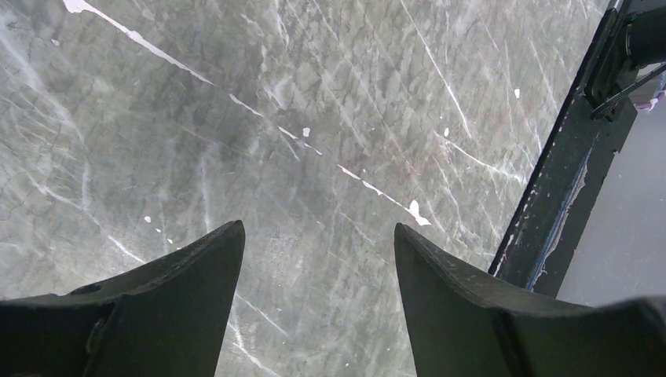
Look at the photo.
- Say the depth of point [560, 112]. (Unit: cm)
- 39.6 cm
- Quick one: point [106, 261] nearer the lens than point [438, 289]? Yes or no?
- No
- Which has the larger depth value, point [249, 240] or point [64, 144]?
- Point [249, 240]
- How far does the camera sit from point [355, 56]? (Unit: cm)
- 27.6 cm
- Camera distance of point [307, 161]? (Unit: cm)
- 26.8 cm
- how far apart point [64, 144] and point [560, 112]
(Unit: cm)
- 47.6 cm
